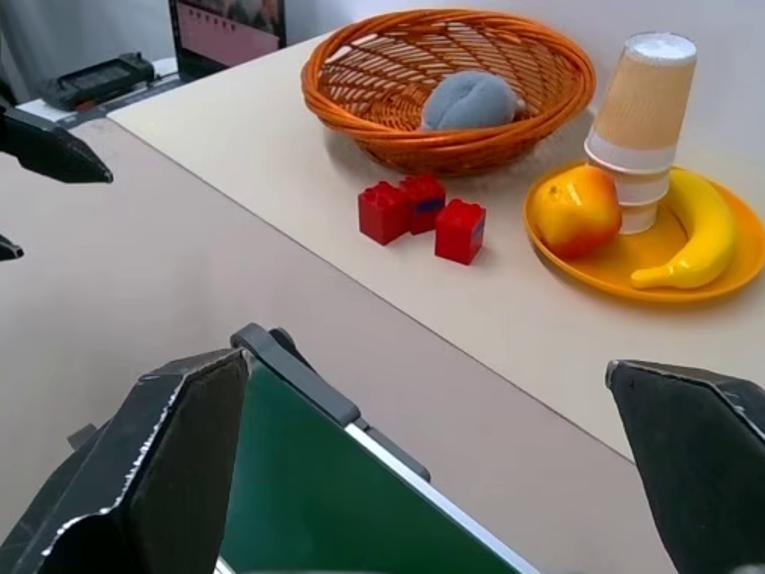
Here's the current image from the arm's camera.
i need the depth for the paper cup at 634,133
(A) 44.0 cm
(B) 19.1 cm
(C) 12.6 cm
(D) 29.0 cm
(A) 44.0 cm
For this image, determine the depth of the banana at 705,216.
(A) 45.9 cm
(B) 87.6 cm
(A) 45.9 cm
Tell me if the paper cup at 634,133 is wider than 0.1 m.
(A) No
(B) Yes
(A) No
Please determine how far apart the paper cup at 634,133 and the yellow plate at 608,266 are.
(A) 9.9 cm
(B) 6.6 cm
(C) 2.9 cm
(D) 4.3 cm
(A) 9.9 cm
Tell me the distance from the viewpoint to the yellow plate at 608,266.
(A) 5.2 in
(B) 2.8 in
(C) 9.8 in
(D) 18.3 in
(D) 18.3 in
